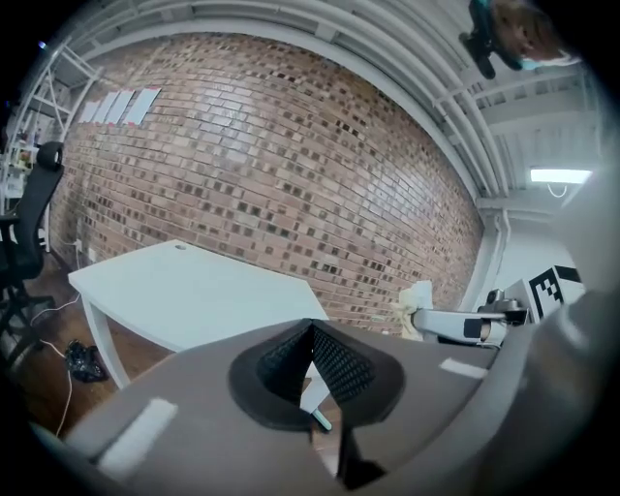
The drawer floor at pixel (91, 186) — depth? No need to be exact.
I can't see the drawer floor here.

